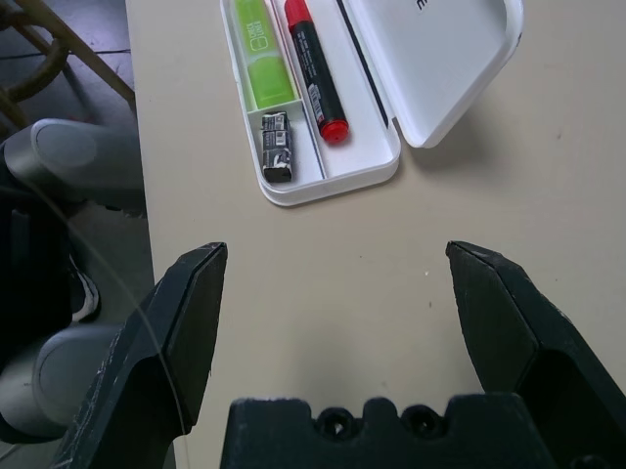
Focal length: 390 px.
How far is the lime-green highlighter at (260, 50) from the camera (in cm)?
27.2
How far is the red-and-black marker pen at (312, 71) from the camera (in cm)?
24.0
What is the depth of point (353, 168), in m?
0.231
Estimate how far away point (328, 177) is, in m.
0.221
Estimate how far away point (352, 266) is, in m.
0.214
